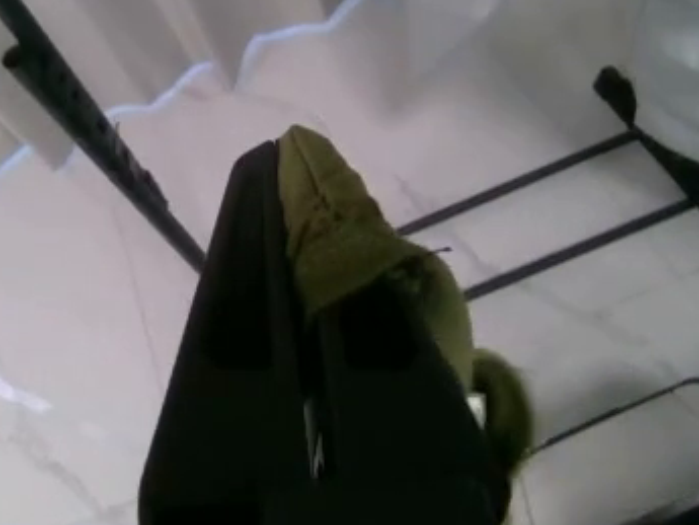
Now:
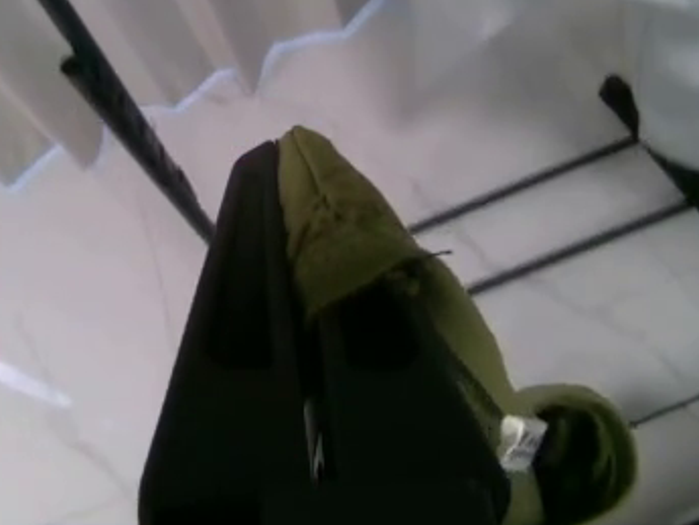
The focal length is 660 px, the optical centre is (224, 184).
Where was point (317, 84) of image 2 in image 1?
[299, 78]
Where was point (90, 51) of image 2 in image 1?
[38, 44]
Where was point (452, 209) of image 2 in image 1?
[444, 210]
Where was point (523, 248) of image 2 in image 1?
[517, 250]
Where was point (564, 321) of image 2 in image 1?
[560, 327]
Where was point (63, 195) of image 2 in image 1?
[35, 197]
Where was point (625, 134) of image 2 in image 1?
[622, 130]
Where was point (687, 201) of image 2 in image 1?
[689, 200]
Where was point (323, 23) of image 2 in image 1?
[305, 15]
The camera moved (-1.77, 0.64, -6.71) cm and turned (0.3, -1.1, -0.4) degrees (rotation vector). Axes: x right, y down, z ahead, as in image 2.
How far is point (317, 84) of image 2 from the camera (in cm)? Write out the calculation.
Same point in image 1: (299, 78)
Lens distortion: small
Corrected for the turn = (299, 78) rotated by (-0.3, 1.1, 0.4) degrees = (313, 82)
Disparity in x = 313 - 317 = -4 px, too small to triangulate
Depth: about 142.0 cm
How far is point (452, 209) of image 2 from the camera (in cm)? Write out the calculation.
Same point in image 1: (444, 210)
Lens distortion: small
Corrected for the turn = (444, 210) rotated by (-0.3, 1.1, 0.4) degrees = (458, 215)
Disparity in x = 458 - 452 = 6 px, too small to triangulate
Depth: about 118.2 cm
